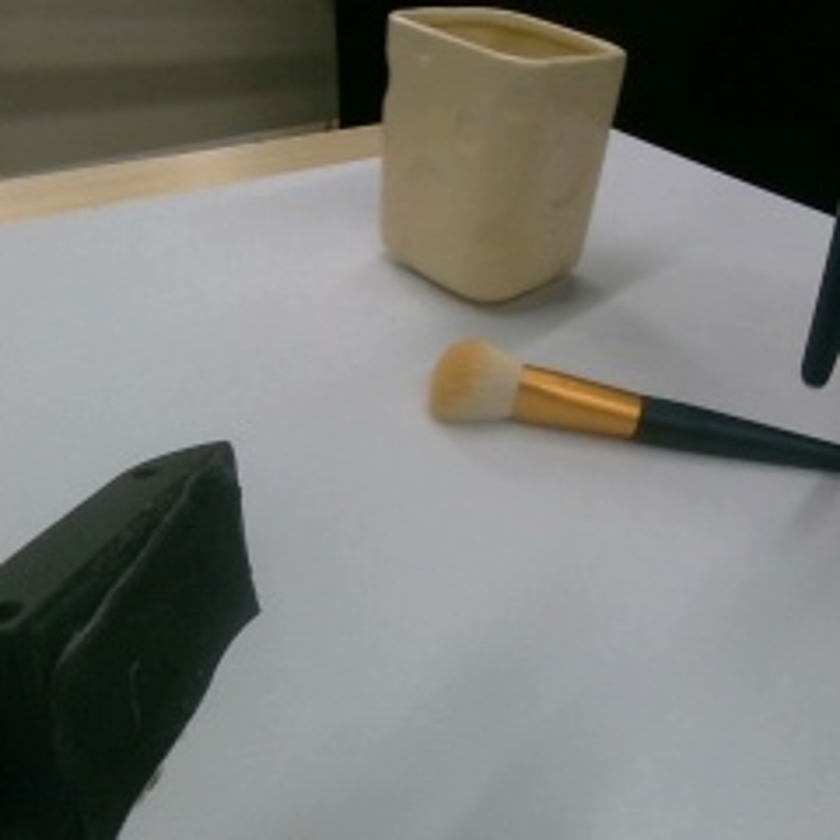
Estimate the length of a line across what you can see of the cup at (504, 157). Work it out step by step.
Real size ≈ 9.7 cm
Opposite edges: (387, 138), (601, 174)
Size in the image = √((601 − 387)² + (174 − 138)²) = 217 px
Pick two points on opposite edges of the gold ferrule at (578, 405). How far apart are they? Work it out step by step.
Real size ≈ 4.5 cm
Opposite edges: (520, 391), (639, 421)
Size in the image = √((639 − 520)² + (421 − 391)²) = 123 px
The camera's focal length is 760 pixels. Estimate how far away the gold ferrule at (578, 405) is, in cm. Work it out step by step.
Distance from the camera = focal length × real size / size in the image = 760 × 4.5 / 123 = 27.8 cm
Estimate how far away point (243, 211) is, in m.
0.387
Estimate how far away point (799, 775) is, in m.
0.191
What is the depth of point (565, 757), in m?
0.184
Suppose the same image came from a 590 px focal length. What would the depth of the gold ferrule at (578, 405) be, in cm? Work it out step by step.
Distance from the camera = focal length × real size / size in the image = 590 × 4.5 / 123 = 21.6 cm
